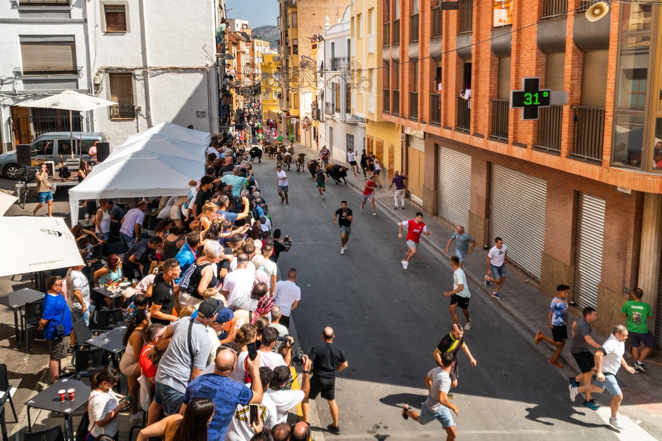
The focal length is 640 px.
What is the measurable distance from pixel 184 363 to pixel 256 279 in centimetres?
383

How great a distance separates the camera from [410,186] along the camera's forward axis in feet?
92.7

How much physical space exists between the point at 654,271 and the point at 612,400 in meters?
3.17

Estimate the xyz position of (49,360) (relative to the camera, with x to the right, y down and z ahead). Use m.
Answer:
(-4.41, 2.20, 9.98)

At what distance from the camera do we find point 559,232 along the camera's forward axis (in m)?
14.6

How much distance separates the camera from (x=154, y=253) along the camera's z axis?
1264cm

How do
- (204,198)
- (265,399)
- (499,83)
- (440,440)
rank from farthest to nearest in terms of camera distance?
(499,83) → (204,198) → (440,440) → (265,399)

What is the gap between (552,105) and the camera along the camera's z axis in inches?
540

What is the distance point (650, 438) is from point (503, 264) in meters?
6.18

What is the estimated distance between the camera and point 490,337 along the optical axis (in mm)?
12625

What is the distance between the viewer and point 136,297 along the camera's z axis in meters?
8.71

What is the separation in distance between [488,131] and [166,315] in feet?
38.7

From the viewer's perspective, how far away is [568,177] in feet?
46.3

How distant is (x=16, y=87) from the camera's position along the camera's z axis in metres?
29.0

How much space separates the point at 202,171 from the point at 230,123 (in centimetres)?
2677

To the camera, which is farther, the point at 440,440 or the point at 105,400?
the point at 440,440

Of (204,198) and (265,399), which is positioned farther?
(204,198)

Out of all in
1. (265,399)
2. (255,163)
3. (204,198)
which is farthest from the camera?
(255,163)

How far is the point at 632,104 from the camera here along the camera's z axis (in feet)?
36.3

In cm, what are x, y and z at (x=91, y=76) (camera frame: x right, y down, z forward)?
(-1130, -680, 2997)

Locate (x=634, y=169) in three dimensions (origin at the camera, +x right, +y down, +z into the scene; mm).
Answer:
(5239, -882, 10977)

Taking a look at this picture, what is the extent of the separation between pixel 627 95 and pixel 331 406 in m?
7.41

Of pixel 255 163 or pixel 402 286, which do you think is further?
pixel 255 163
